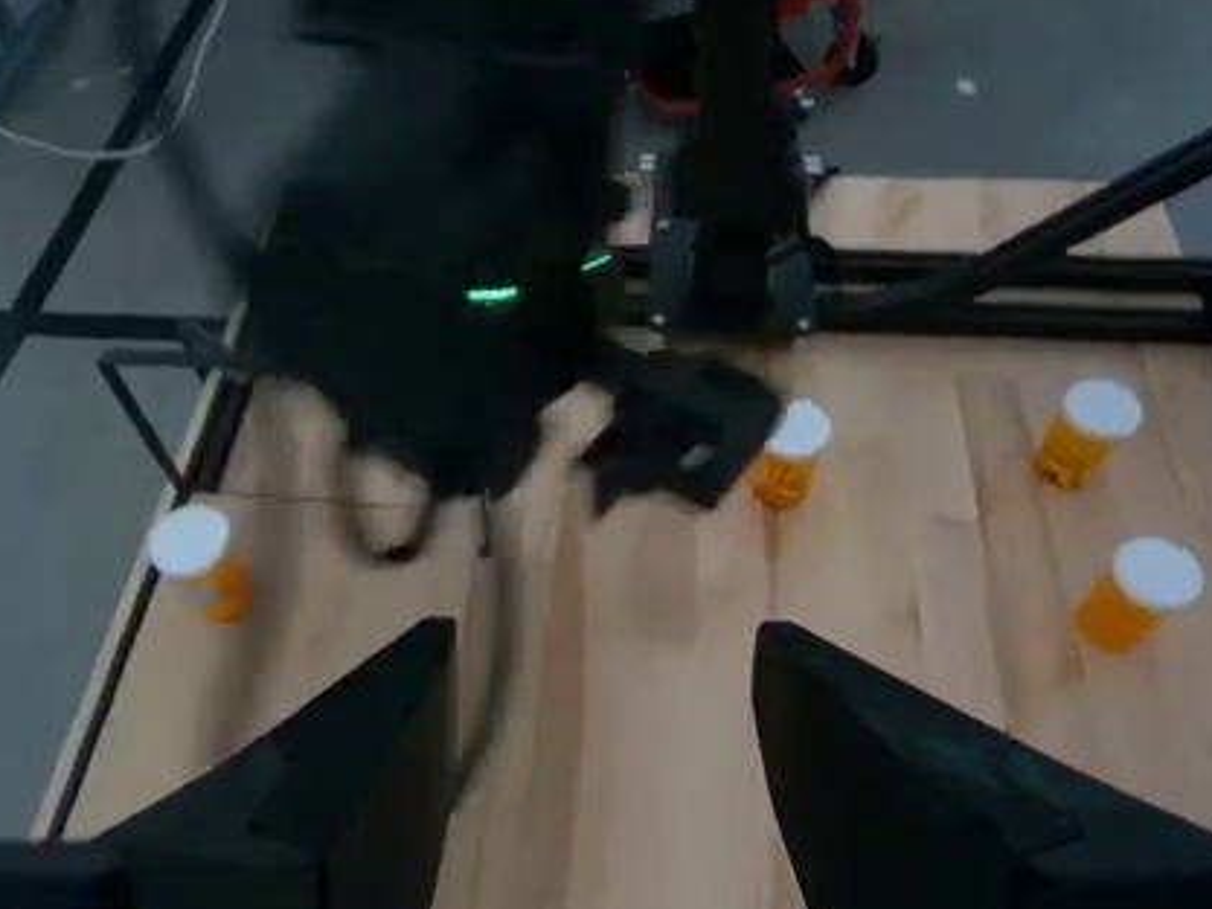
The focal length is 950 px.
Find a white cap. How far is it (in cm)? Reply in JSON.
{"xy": [1155, 567], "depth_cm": 52.0}
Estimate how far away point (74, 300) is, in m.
2.025
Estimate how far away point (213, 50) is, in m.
2.498
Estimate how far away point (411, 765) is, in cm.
7.9
